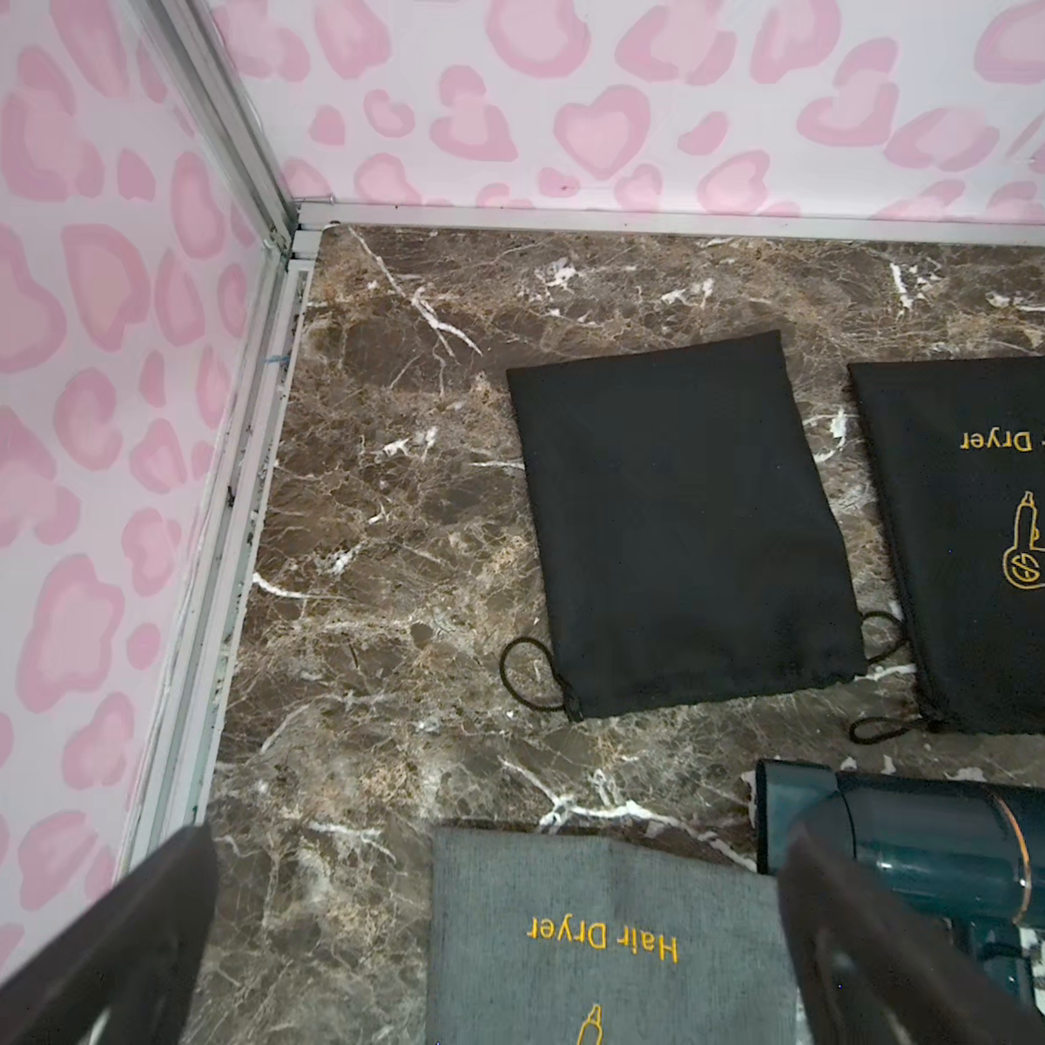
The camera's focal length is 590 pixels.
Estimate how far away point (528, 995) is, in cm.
34.6
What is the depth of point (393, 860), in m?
0.372
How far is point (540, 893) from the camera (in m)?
0.355
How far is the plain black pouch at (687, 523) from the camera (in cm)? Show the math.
True size: about 23.6 cm
Endpoints: (661, 351), (715, 700)
Size in the image = sqrt((715 - 661)^2 + (700 - 351)^2) = 353 px
Depth = focal length * true size / size in the image = 590 * 23.6 / 353 = 39.4 cm
